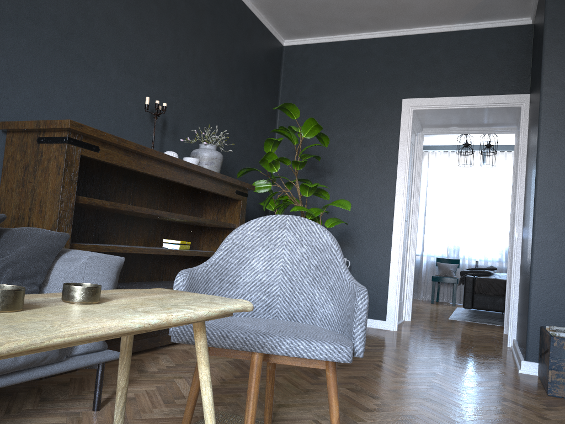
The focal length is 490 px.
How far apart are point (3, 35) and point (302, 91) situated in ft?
11.1

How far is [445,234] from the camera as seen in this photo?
8.93 m

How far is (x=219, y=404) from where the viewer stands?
6.78 feet

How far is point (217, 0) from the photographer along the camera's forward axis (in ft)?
13.6

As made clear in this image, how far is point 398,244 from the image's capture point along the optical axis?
187 inches

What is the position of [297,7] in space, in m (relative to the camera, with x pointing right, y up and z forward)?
(0.15, 2.03, 4.69)

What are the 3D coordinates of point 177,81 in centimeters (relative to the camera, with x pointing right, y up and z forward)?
(-79, 105, 370)

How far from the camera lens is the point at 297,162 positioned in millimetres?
4026

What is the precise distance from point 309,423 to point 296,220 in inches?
31.6

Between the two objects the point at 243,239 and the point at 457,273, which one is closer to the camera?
the point at 243,239

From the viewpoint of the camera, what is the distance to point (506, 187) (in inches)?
339

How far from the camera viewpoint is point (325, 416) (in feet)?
6.65

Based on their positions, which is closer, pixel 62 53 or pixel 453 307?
pixel 62 53

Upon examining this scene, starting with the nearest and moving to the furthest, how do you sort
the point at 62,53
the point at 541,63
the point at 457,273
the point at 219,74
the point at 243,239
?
the point at 243,239, the point at 62,53, the point at 541,63, the point at 219,74, the point at 457,273

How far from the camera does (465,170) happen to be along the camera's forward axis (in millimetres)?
8940

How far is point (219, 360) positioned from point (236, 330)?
1423 millimetres

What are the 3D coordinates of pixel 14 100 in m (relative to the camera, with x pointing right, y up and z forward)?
(-1.34, 0.60, 2.46)

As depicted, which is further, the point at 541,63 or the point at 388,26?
the point at 388,26

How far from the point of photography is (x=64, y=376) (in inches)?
89.4

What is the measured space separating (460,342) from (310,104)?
2.82m

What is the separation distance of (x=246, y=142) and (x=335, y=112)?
1055mm

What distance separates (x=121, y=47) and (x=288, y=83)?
2567 mm

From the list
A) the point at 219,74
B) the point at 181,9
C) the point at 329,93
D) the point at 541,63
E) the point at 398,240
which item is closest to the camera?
the point at 541,63
